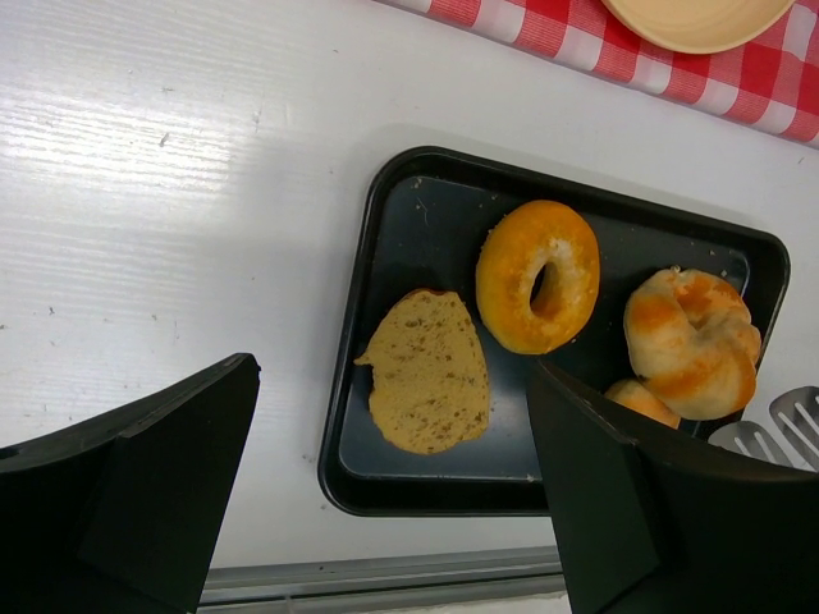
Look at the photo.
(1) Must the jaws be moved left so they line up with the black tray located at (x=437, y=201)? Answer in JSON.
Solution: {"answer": false}
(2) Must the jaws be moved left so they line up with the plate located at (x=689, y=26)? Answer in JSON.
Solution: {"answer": false}
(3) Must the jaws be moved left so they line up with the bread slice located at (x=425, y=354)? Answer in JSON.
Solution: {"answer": false}
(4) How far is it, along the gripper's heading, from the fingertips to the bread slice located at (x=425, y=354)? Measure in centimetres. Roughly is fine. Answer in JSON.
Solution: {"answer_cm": 10}
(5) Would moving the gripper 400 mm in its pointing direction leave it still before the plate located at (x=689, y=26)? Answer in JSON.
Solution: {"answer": false}
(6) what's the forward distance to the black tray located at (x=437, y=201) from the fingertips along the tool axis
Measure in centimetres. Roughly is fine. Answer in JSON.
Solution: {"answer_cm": 17}
